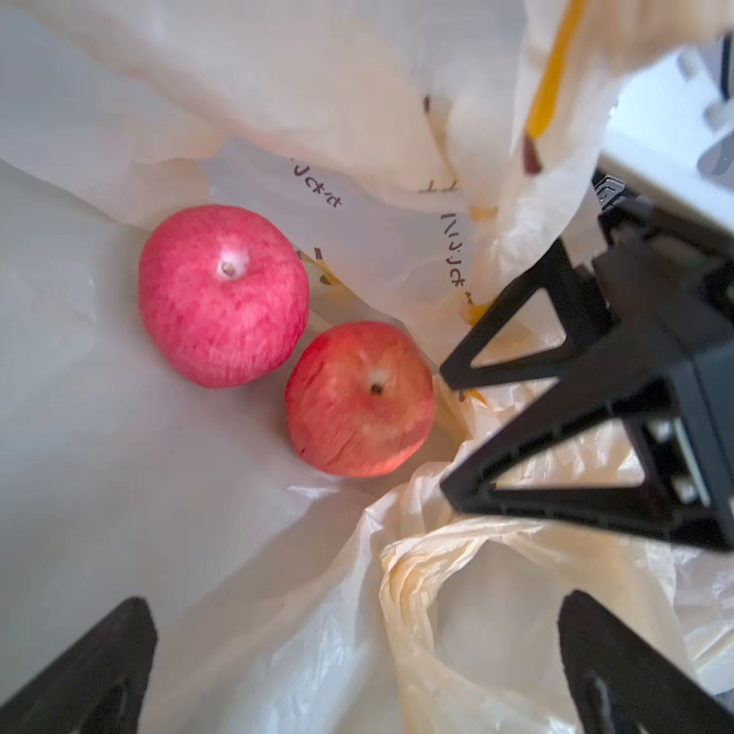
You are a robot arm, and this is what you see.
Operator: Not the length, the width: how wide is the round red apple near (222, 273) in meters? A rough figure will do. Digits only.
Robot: 0.07
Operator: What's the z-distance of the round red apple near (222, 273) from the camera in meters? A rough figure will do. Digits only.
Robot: 0.17
